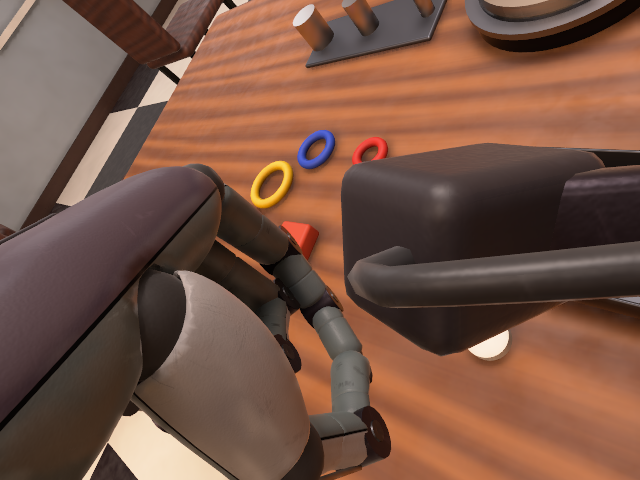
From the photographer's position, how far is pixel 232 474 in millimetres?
95

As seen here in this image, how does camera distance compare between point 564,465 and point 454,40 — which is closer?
point 564,465

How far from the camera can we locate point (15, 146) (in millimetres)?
3663

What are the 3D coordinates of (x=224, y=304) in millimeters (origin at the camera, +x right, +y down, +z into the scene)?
(-20, 13, 87)

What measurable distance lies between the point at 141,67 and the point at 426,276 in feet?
15.824

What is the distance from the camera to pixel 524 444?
0.997 ft

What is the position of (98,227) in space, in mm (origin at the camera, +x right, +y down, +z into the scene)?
(-42, -2, 81)

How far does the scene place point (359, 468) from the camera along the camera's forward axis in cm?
13.4

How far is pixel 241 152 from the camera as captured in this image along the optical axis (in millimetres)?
734

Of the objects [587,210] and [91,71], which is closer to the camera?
[587,210]

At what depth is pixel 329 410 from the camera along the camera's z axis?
0.410 metres

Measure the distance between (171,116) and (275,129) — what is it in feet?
1.430

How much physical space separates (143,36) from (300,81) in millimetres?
1639

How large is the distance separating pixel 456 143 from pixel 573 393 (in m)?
0.270

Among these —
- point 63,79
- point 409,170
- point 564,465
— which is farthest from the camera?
point 63,79

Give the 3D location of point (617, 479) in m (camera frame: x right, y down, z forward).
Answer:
(0.188, 0.151, 0.266)

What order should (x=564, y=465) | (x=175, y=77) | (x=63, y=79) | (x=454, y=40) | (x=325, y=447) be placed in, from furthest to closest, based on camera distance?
(x=63, y=79), (x=175, y=77), (x=454, y=40), (x=564, y=465), (x=325, y=447)

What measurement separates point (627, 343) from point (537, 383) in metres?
0.066

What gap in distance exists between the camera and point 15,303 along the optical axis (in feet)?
0.199

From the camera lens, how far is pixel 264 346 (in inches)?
3.61

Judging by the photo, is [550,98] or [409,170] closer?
[409,170]

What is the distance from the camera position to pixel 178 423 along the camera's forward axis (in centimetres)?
8.4

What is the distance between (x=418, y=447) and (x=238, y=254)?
1.188 ft
